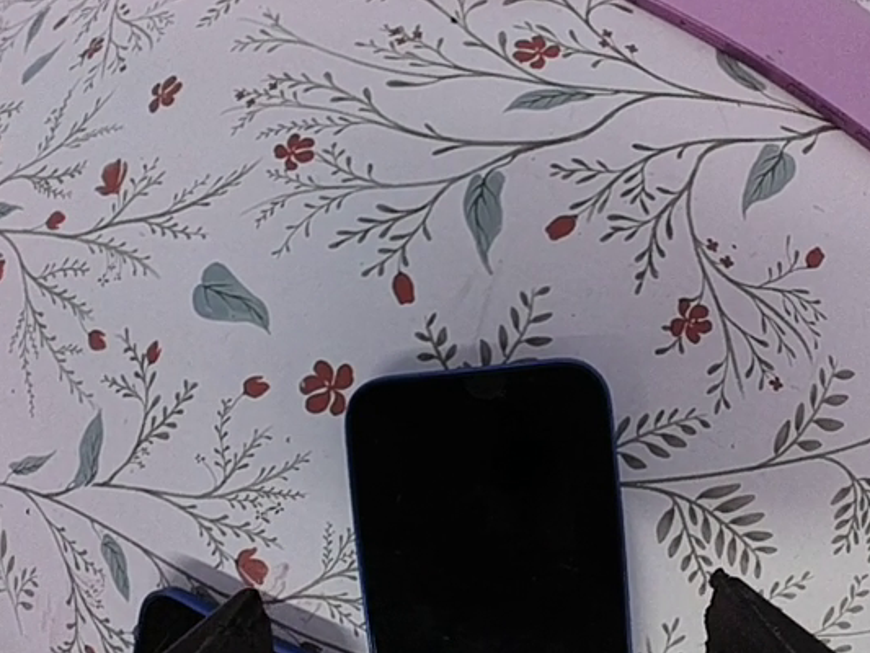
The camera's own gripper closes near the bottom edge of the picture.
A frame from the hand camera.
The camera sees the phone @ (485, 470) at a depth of 0.14 m.
